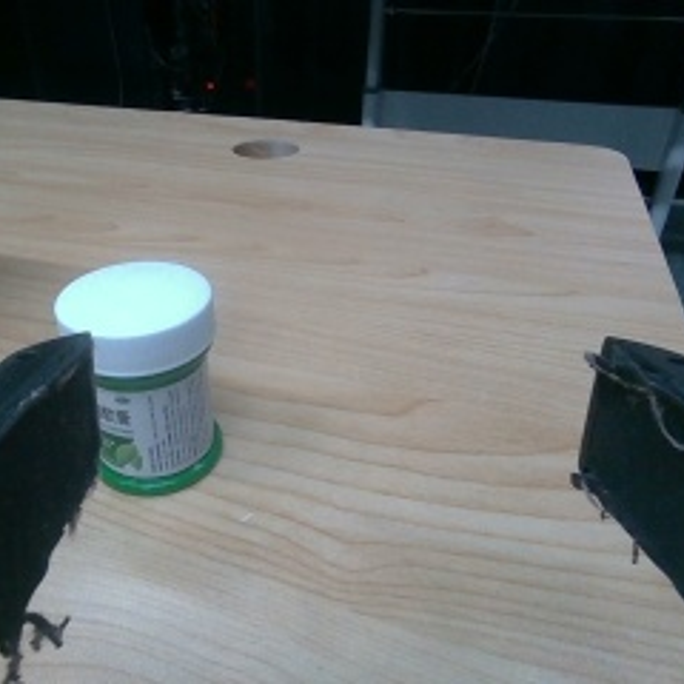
- I'd like to know the width of the round white cap.
[a] 1.5 inches
[b] 2.2 inches
- a
- distance from camera to the round white cap?
[a] 6.2 inches
[b] 13.1 inches
- a
